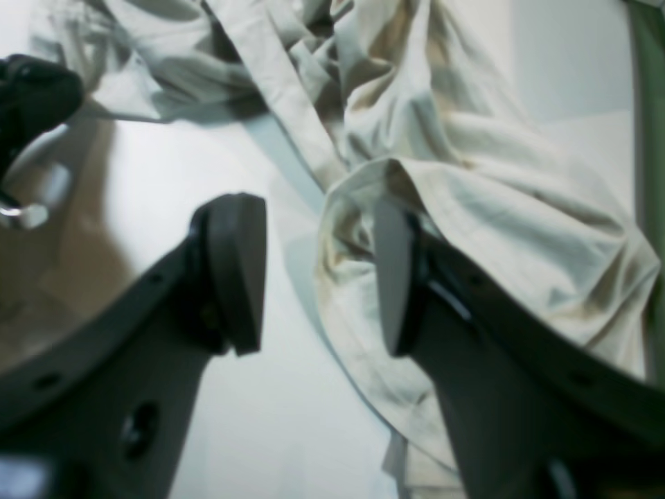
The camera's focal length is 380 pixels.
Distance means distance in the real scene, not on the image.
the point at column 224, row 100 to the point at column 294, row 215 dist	98 mm.
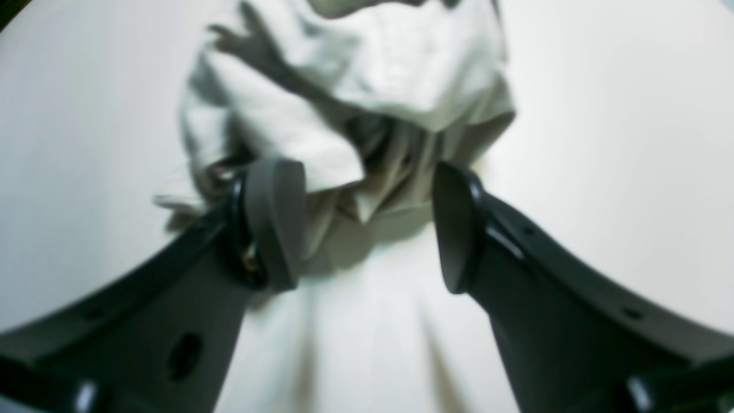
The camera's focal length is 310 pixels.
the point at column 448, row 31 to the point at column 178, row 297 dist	123 mm.
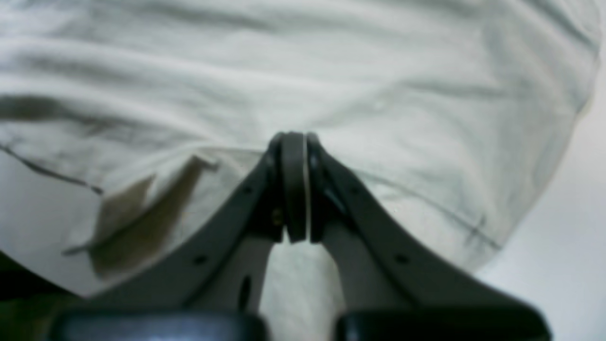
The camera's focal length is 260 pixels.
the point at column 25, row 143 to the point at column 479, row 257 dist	287 mm.
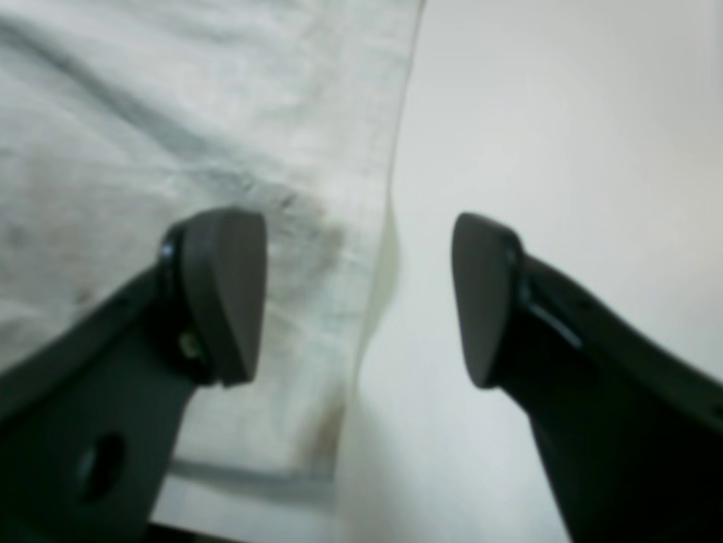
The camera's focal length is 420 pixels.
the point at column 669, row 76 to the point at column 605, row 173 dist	65 mm.
